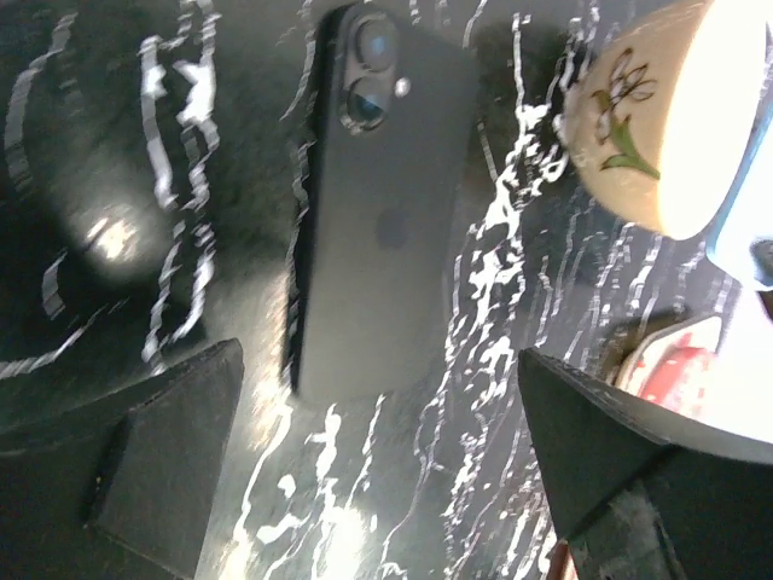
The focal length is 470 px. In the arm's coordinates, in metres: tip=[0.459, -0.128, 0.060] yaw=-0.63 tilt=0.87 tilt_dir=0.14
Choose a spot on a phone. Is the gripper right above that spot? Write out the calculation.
Phone: pixel (393, 115)
Going straight down, the gripper lands at: (314, 320)
Offset right in the image ≈ 0.035 m
Offset up in the image ≈ 0.074 m
Image right, in the arm's axes = (cos(yaw), sin(yaw)) = (cos(-0.63), sin(-0.63)) = (0.808, -0.589)
Image up, in the arm's axes = (-sin(yaw), cos(yaw)) = (0.589, 0.808)
Move = offset right * image right + offset up * image up = 0.035 * (0.808, -0.589) + 0.074 * (0.589, 0.808) = (0.072, 0.039) m
New position = tip + move = (0.459, -0.128) + (0.072, 0.039) = (0.531, -0.089) m
Length of the move = sqrt(0.072^2 + 0.039^2) = 0.082 m
Lined up (within 0.02 m)? 0.082 >= 0.02, so no
